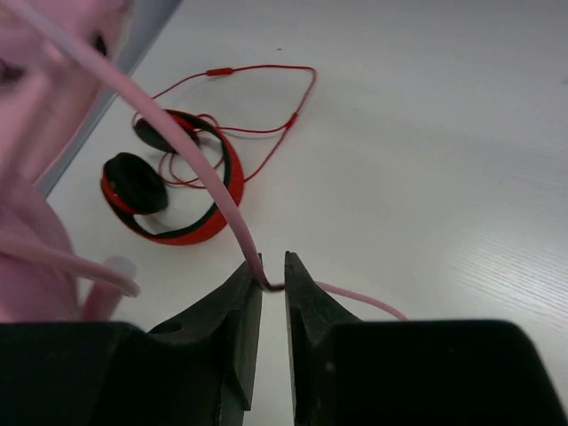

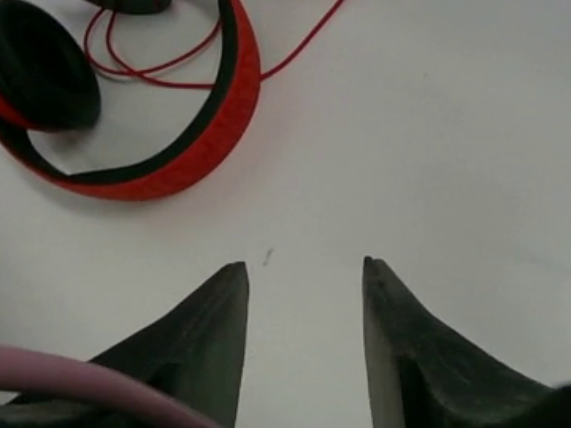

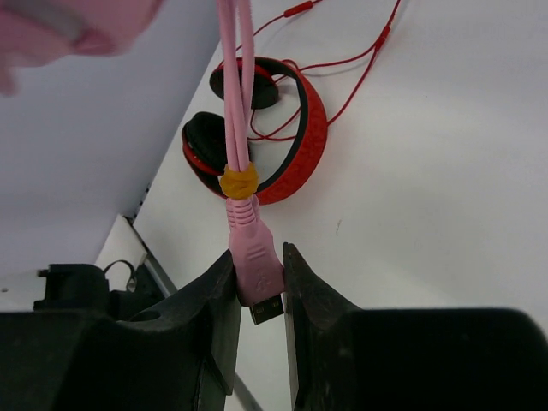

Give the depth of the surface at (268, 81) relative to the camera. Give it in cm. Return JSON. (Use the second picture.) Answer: {"result_cm": 38.8}
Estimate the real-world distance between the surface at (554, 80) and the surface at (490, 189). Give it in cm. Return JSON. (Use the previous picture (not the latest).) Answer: {"result_cm": 6.9}
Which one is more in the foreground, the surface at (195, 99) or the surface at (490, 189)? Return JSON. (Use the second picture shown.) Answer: {"result": "surface at (490, 189)"}
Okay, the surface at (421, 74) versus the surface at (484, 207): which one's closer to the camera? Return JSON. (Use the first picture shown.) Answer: {"result": "surface at (484, 207)"}
